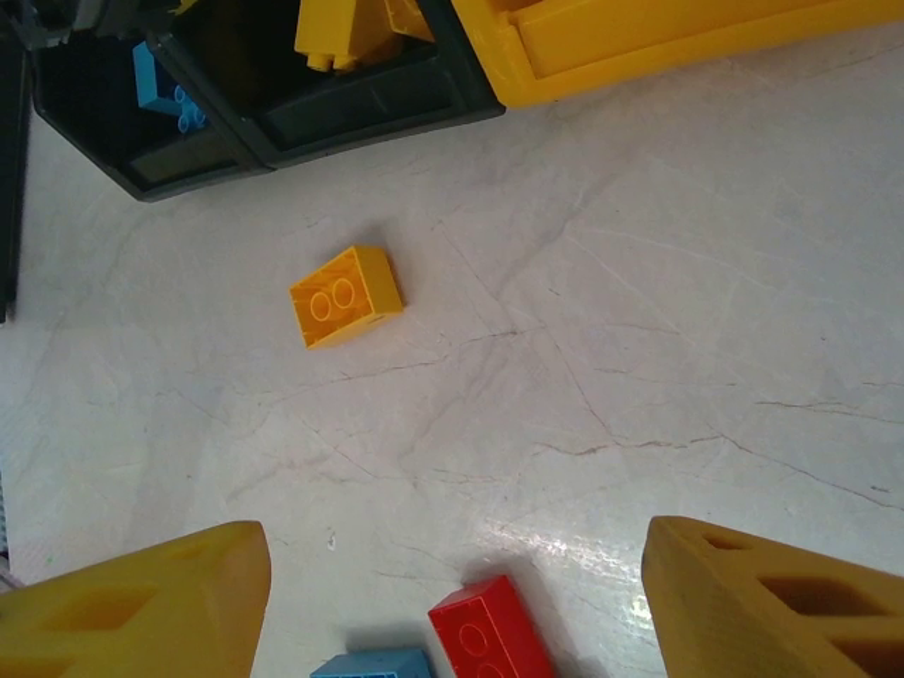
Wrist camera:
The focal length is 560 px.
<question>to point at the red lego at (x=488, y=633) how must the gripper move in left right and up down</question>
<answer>1.5 cm to the right / 12.7 cm down</answer>
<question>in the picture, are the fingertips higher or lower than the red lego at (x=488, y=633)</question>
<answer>Higher</answer>
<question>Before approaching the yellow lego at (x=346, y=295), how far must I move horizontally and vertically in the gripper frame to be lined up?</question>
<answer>4.7 cm to the left / 2.0 cm down</answer>
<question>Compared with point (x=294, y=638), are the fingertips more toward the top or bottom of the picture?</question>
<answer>Top</answer>
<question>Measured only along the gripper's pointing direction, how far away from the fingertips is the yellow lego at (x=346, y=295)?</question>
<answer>About 16.6 cm</answer>
